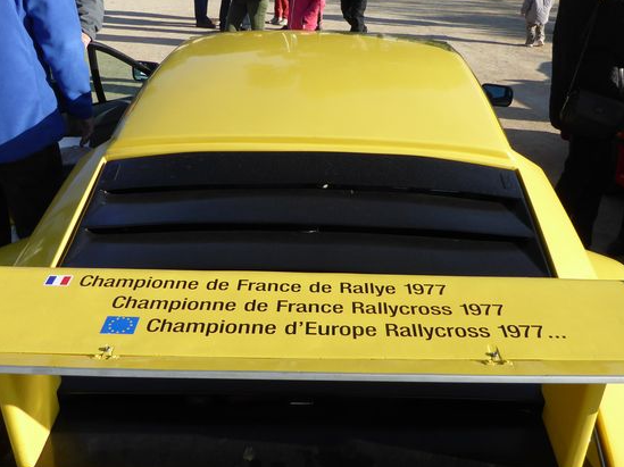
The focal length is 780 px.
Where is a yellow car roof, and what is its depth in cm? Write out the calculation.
Position in the image: (312, 97)
Endpoints: (138, 97), (489, 103)
Size in the image = sqrt((489 - 138)**2 + (103 - 97)**2) = 351 px
Real size ~ 99.7 cm
Depth = focal length * real size / size in the image = 780 * 99.7 / 351 = 221.6 cm
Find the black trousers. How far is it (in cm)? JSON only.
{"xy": [0, 196], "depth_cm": 280.0}
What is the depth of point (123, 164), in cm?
207.5
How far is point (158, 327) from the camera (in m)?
1.452
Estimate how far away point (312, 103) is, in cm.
218.3
